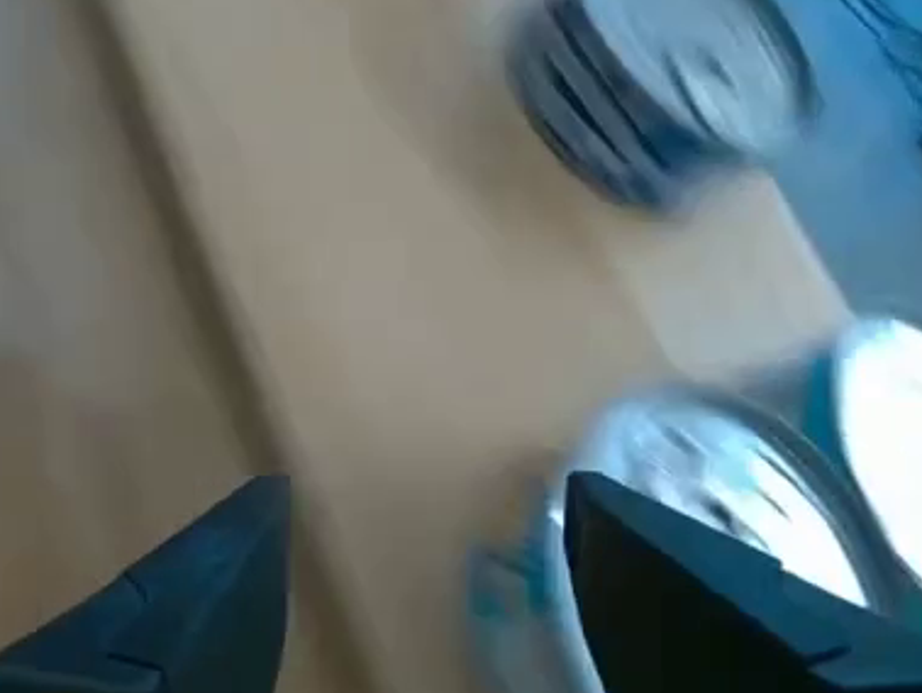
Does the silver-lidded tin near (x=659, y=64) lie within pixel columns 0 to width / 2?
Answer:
no
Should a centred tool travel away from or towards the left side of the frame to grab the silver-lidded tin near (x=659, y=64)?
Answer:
away from
